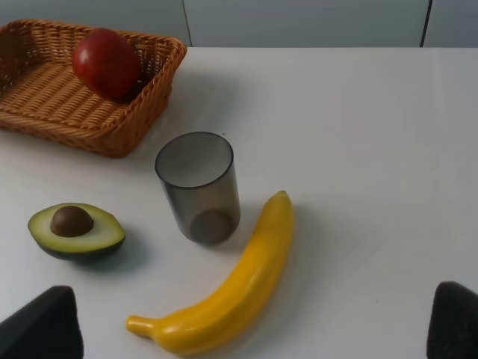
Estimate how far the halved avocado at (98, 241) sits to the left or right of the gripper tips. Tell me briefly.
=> To be in line with the halved avocado at (98, 241), the fingertips should slide 12.8cm left.
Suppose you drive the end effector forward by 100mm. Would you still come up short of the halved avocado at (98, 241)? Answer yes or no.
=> Yes.
